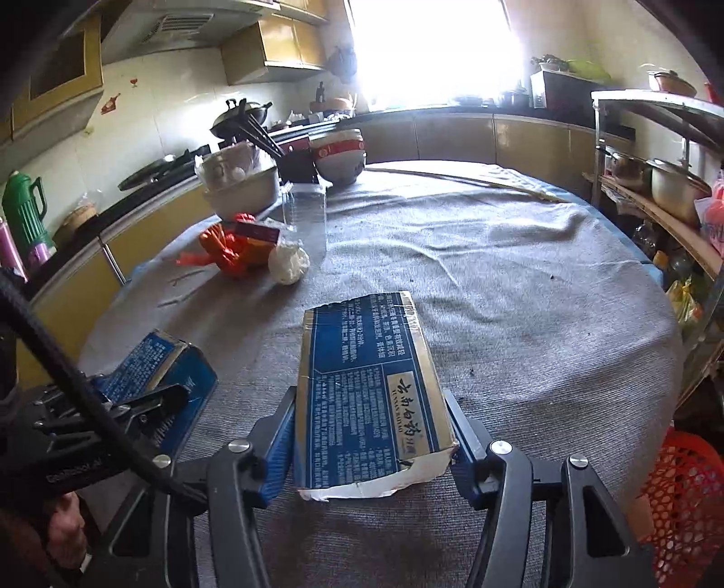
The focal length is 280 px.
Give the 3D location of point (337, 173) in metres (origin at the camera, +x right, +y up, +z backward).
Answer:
(-0.059, 0.302, -0.517)

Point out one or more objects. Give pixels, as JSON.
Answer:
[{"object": "red mesh basket", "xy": [678, 497]}, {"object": "clear plastic cup", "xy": [308, 217]}]

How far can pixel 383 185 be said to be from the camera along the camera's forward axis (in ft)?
1.589

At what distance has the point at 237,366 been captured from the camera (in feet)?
0.622

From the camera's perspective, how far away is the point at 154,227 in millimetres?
555

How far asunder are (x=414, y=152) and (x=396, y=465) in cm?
158.5

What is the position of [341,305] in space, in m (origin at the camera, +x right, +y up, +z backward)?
(-0.012, 0.007, -0.137)

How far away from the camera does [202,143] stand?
1.086m

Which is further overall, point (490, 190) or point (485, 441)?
point (490, 190)

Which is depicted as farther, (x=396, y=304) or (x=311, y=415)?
(x=396, y=304)

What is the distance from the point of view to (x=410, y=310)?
12.7 cm

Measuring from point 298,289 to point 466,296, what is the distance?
14.8 centimetres

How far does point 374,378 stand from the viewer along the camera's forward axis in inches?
4.01

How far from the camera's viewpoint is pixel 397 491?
4.29 inches

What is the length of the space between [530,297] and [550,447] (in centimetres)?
12.0

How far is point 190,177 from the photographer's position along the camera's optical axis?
62.1cm

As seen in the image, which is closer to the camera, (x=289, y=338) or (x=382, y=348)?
(x=382, y=348)

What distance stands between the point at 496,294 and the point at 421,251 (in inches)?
3.63
